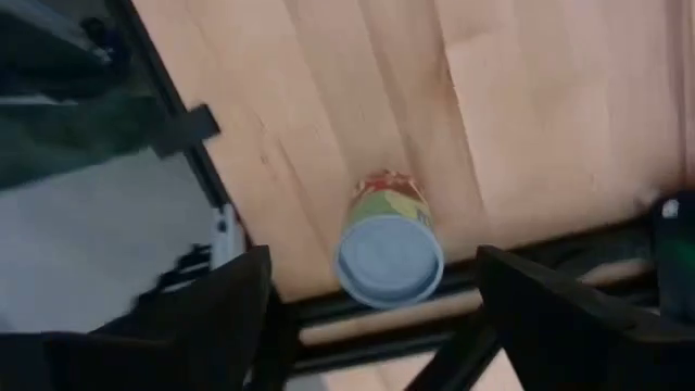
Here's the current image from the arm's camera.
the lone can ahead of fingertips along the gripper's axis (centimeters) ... 10.7
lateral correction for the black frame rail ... right
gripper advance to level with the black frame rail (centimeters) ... 15.4
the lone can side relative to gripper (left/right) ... right
